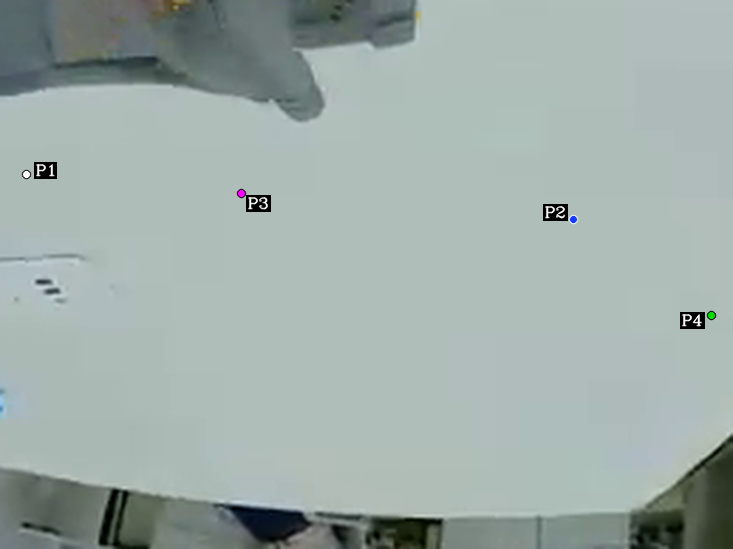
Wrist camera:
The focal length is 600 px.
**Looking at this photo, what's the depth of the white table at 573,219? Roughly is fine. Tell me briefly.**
Close to 24 cm.

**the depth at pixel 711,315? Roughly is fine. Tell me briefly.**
Looks like 30 cm.

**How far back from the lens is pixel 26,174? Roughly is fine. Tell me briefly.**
23 cm.

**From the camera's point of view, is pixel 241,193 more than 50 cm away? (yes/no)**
no

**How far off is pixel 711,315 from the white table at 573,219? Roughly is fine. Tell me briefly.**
They're about 14 cm apart.

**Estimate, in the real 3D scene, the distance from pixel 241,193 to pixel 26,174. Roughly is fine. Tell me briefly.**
Roughly 10 cm in a straight line.

